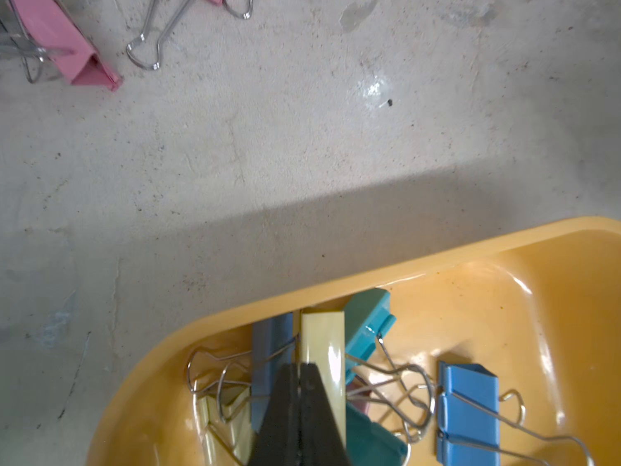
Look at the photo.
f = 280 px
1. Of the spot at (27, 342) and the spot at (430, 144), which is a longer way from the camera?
spot at (430, 144)
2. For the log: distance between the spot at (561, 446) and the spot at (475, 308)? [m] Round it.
0.09
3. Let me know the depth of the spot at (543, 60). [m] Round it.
0.20
